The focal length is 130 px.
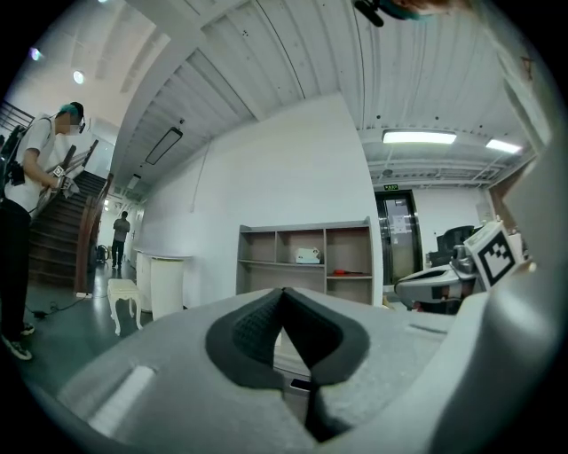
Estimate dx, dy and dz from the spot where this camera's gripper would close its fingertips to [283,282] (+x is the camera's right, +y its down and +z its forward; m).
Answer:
(-0.019, 0.379, 0.792)

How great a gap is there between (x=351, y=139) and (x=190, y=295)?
2.323 m

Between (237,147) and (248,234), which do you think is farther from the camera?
(237,147)

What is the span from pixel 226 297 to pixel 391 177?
413.1 cm

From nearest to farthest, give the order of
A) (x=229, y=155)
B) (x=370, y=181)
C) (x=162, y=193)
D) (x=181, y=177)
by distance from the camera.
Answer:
1. (x=370, y=181)
2. (x=229, y=155)
3. (x=181, y=177)
4. (x=162, y=193)

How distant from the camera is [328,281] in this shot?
2.577ft

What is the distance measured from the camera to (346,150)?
0.945 m

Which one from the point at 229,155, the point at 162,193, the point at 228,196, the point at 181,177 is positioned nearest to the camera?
the point at 228,196

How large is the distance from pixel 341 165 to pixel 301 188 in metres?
0.357

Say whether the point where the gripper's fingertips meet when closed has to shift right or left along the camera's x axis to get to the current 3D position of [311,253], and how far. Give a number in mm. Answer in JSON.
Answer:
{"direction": "right", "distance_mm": 152}

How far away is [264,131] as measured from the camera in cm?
138.0

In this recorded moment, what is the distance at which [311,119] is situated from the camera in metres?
1.156

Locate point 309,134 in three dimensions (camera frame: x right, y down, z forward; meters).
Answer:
(0.227, -0.822, 1.120)

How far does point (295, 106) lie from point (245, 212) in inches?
53.99

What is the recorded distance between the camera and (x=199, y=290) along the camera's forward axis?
123.9 cm

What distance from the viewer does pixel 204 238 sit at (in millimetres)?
1362

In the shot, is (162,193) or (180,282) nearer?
(180,282)

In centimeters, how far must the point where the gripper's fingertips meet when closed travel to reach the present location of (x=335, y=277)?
67.8

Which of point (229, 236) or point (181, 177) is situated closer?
point (229, 236)

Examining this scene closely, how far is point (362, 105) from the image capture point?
129.0 centimetres

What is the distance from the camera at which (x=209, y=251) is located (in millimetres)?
1283

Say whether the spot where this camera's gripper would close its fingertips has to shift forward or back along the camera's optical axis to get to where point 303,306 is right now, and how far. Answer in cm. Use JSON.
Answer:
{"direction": "back", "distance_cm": 2.7}

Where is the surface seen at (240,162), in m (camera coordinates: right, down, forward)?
(-0.494, -0.662, 1.394)

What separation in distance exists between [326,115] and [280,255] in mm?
1379

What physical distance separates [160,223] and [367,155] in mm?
4180

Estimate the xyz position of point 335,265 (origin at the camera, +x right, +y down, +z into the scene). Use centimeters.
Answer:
(31.6, 27.9, 79.9)

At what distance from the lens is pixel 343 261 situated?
30.90 inches
